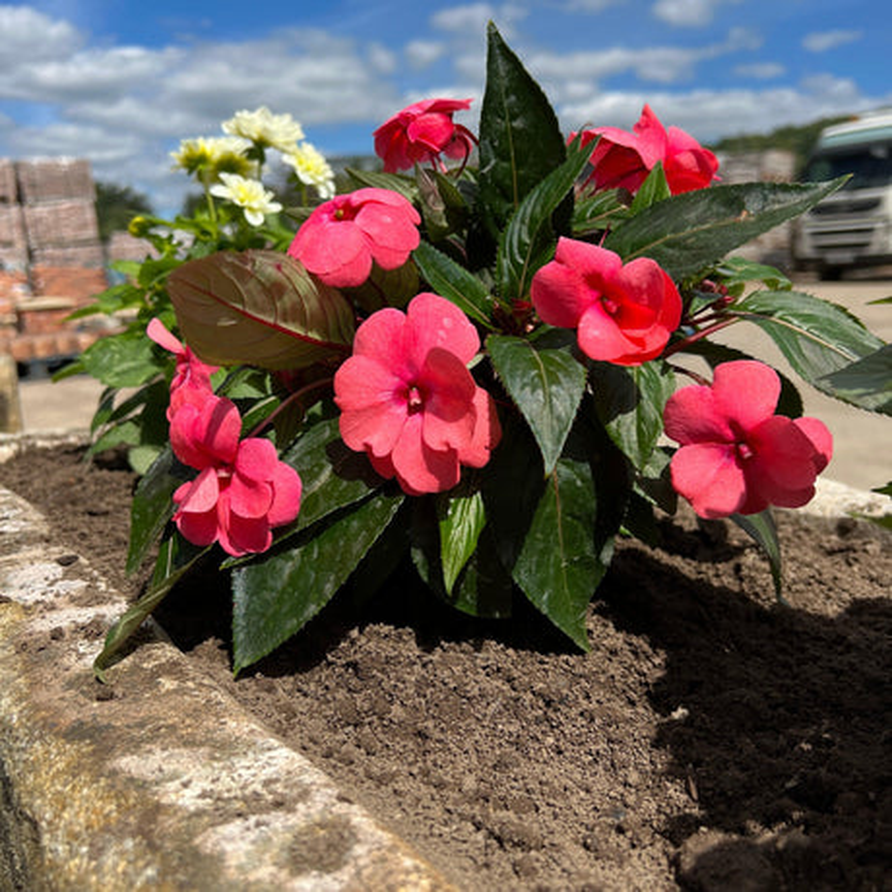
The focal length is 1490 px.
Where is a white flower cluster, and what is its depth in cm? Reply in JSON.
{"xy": [247, 161], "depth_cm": 94.8}
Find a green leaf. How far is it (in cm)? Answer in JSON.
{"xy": [710, 223], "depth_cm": 53.7}
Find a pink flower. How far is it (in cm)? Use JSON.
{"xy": [417, 396], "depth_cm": 53.0}
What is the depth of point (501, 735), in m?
0.550
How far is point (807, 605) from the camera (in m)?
0.674
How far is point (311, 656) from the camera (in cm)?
60.0
